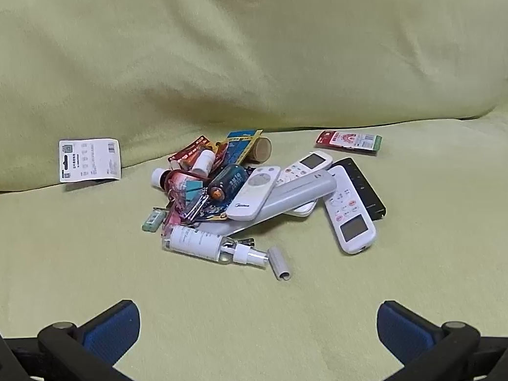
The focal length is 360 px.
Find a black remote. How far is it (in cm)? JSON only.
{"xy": [364, 188], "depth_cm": 49.9}
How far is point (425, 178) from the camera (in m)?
0.561
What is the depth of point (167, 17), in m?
0.589
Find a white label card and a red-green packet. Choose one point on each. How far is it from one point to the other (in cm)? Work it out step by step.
White label card: pixel (89, 160), depth ≈ 60.3 cm
Red-green packet: pixel (348, 140), depth ≈ 64.5 cm
Difference across the image ≈ 47.8 cm
Depth difference = 64.5 - 60.3 = 4.2 cm
Straight-line distance = √(difference across the image² + depth difference²) = √(47.8² + 4.2²) = 48.0 cm
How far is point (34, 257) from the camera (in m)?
0.443
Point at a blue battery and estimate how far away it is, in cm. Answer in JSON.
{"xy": [228, 183], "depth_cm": 51.2}
